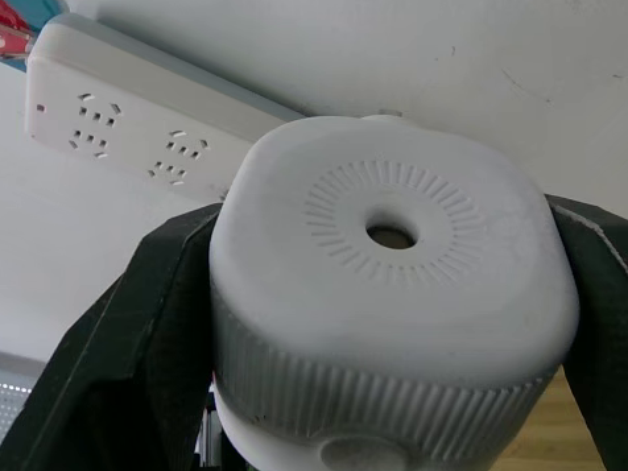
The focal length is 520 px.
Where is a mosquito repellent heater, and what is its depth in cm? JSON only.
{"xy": [395, 304], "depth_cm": 6.8}
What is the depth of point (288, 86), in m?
0.25
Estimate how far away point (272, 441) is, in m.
0.07
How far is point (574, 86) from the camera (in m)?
0.21
